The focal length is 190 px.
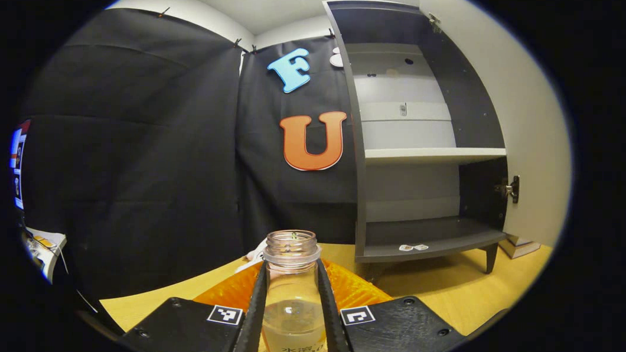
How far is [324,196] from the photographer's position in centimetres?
80.3

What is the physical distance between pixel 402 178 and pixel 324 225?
16.42 inches

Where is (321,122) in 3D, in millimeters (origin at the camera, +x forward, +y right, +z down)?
(853, 43, -284)

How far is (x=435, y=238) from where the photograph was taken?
1.089ft

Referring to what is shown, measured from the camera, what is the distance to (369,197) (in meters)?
0.566

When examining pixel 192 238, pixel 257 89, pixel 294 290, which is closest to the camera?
pixel 294 290

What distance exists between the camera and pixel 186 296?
0.268 metres

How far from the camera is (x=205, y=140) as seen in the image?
78.5 centimetres

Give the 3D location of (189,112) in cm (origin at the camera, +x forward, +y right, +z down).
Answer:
(71.5, -58.4, -34.9)

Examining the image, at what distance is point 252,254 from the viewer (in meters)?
0.532

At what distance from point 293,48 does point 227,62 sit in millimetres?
452

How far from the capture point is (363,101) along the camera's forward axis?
0.615m

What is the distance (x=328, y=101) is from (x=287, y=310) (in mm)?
938

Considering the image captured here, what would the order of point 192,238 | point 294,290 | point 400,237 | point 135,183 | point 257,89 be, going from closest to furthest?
1. point 294,290
2. point 400,237
3. point 135,183
4. point 192,238
5. point 257,89

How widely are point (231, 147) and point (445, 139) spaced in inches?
37.48

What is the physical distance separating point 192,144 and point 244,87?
0.517 metres

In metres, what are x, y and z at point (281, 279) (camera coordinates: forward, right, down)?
(0.106, -0.019, 0.077)

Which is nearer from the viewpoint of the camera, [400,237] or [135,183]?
[400,237]

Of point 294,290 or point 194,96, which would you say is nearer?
point 294,290

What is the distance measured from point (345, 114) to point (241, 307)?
864 mm

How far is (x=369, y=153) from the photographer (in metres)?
0.312

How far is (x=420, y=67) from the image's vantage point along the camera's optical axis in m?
0.562

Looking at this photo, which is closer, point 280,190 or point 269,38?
point 280,190
